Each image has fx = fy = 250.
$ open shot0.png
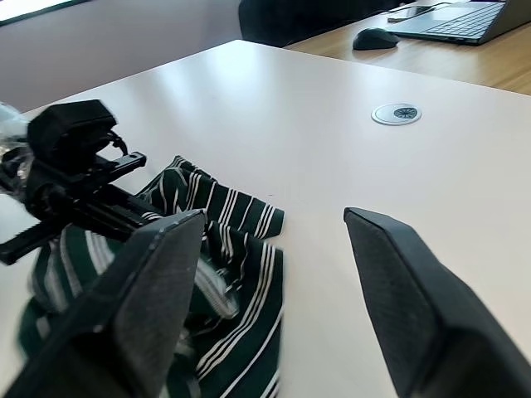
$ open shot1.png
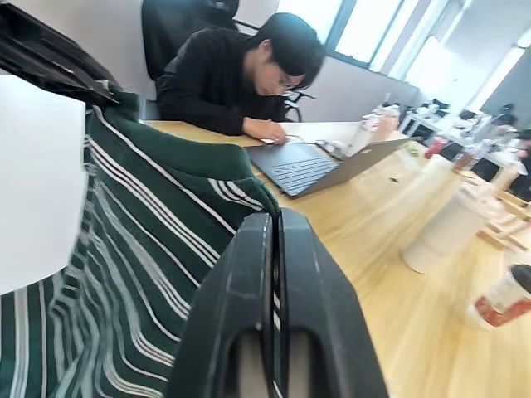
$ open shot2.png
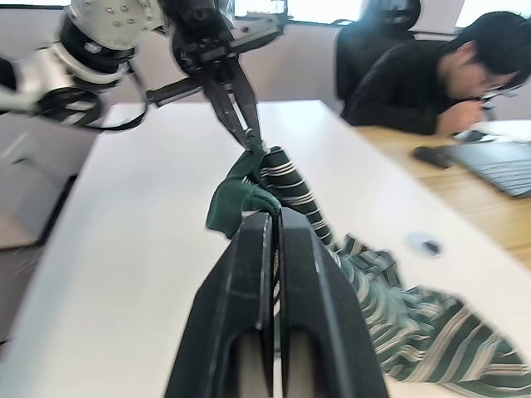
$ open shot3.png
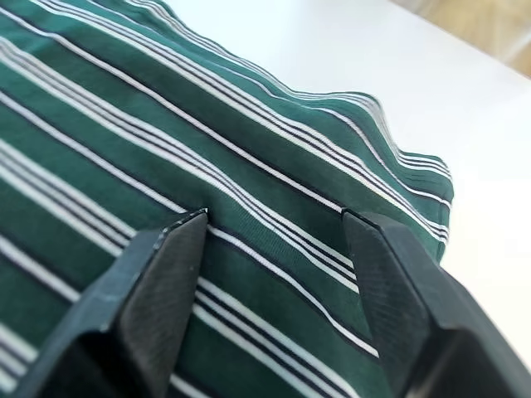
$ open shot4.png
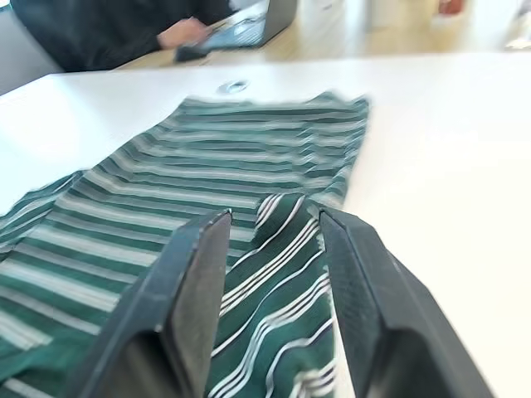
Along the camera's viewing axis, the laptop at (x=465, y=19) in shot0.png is 574 mm out.
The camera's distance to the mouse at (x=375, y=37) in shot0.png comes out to 553 mm.
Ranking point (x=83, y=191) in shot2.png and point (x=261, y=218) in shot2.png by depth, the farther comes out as point (x=83, y=191) in shot2.png.
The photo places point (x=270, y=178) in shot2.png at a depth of 168 mm.
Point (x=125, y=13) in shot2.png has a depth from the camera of 237 mm.
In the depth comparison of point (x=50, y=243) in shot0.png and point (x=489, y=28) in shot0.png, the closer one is point (x=50, y=243) in shot0.png.
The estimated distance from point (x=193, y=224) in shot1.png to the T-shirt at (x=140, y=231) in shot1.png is 51 mm.
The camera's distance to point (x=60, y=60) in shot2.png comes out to 259 mm.
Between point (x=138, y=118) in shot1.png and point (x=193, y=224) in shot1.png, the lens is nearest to point (x=193, y=224) in shot1.png.
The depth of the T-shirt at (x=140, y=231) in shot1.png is 165 mm.
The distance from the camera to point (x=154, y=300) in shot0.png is 65 mm.
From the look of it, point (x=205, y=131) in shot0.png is 411 mm from the camera.
